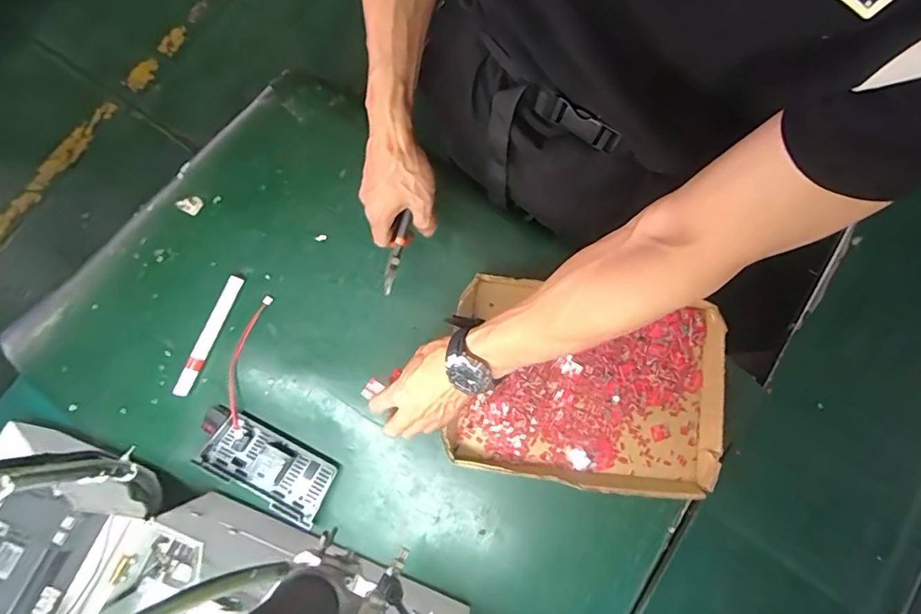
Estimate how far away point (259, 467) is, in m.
0.564
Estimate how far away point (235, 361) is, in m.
0.592
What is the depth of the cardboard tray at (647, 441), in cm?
61.6
